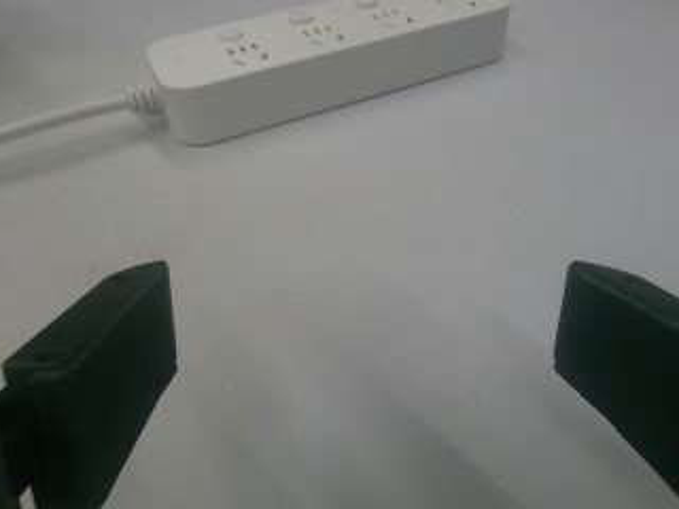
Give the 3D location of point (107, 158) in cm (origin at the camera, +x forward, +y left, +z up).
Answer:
(22.4, 11.7, 4.9)

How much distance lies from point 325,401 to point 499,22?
23.7 centimetres

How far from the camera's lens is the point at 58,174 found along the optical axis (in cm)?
21.6

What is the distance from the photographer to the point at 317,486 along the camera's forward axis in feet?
0.391

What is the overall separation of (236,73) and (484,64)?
0.155 metres

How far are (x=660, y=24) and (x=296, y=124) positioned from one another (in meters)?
0.263

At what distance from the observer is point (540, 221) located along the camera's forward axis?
188 millimetres

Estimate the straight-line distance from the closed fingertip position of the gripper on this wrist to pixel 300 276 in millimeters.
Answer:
59

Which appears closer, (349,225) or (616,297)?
(616,297)

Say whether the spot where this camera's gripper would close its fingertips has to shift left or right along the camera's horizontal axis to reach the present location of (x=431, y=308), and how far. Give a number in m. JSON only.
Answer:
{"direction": "right", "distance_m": 0.029}

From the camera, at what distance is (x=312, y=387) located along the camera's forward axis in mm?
139

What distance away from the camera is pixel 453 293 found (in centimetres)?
16.3

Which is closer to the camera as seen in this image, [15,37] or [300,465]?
[300,465]

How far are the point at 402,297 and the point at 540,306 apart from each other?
0.046 metres

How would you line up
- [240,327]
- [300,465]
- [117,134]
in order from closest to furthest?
[300,465] < [240,327] < [117,134]

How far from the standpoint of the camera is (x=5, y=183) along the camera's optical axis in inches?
8.35

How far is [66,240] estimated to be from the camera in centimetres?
18.4

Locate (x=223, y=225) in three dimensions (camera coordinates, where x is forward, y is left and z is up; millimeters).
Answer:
(189, 48, 12)

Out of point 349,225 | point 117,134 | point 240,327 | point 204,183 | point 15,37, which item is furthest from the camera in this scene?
point 15,37

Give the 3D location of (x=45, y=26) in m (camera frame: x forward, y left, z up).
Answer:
(0.356, 0.237, 0.185)

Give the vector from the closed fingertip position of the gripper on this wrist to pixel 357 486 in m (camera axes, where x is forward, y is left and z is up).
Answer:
(0.007, -0.002, -0.054)

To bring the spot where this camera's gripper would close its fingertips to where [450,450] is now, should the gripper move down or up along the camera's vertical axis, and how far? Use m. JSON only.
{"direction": "down", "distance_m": 0.046}

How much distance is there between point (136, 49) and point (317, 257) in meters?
0.244

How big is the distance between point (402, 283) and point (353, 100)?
12.7cm

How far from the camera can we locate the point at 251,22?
25.7 cm

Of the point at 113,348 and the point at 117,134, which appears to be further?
the point at 117,134

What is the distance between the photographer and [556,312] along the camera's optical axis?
0.515ft
